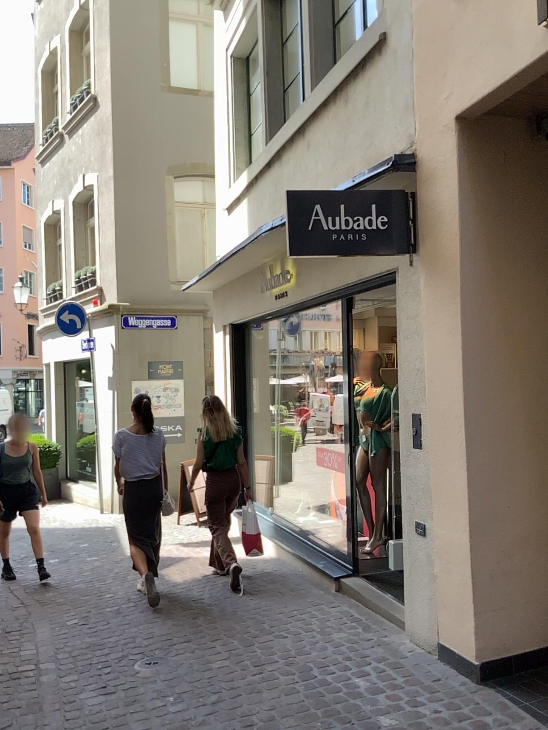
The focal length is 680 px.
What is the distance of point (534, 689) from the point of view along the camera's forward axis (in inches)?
126

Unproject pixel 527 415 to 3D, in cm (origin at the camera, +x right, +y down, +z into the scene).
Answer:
(134, 27, 357)

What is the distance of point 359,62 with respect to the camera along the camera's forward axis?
424 cm

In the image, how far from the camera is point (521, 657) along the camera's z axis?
352cm

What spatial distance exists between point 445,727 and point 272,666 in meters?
1.13

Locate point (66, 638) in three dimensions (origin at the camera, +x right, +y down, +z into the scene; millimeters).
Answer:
(-1364, 1795, 4418)

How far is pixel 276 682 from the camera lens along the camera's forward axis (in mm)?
3530

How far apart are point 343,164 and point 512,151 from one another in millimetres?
1134

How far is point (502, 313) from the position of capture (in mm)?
3537

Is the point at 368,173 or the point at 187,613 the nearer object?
the point at 368,173

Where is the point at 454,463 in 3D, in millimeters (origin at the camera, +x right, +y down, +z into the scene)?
(972, 529, 3628)

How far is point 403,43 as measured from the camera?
404cm

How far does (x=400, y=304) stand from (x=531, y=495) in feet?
4.16

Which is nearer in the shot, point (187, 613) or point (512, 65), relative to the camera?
point (512, 65)

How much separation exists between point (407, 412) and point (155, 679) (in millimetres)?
2053

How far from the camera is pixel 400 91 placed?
405 centimetres

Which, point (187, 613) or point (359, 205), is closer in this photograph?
point (359, 205)

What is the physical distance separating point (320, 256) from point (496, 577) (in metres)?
1.99

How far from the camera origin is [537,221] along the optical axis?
362 centimetres

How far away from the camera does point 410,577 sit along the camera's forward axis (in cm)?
402

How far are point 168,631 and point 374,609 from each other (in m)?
1.40

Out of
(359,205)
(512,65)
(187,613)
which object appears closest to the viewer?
(512,65)

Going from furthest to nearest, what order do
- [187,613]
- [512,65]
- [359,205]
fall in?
[187,613], [359,205], [512,65]
